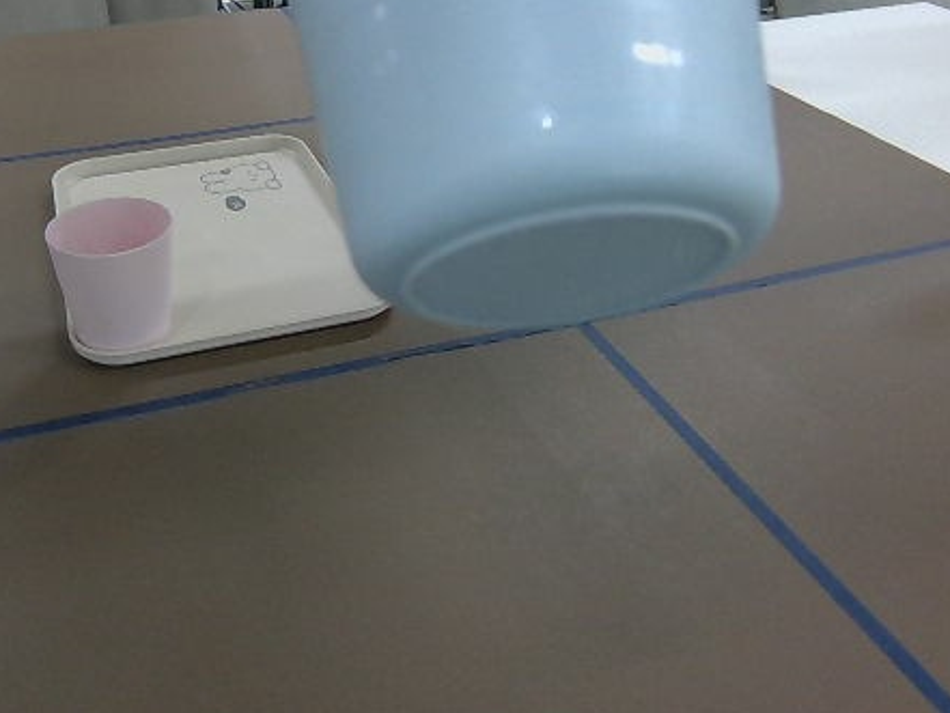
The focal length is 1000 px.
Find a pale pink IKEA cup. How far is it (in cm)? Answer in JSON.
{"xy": [117, 259], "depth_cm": 58.5}
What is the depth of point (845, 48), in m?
1.428
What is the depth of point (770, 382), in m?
0.591
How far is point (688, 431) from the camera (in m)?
0.554
